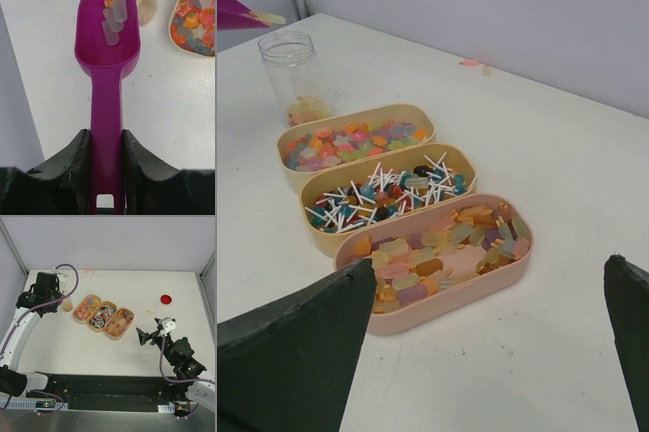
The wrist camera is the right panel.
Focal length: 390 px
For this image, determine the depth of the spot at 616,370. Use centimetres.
32.4 cm

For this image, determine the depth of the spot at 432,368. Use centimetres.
34.0 cm

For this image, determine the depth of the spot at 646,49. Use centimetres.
52.9 cm

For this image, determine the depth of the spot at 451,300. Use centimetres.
35.8 cm

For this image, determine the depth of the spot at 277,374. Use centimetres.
8.5 cm

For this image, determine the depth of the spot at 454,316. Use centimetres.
37.2 cm

